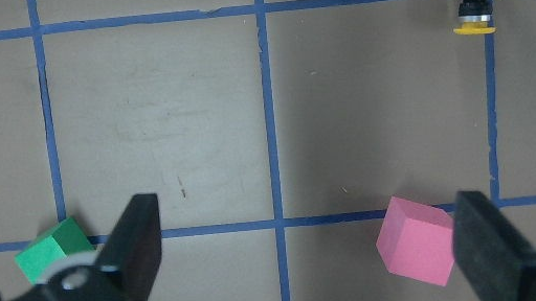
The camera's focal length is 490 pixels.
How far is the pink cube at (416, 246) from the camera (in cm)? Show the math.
Real size ≈ 7.5 cm
Edges: (408, 276), (428, 205)
Apparent size = √((428 − 408)² + (276 − 205)²) = 74 px
Depth = focal length × real size / apparent size = 490 × 7.5 / 74 = 49.7 cm
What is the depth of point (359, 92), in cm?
52.0
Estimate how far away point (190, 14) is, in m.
0.511
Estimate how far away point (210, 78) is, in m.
0.518
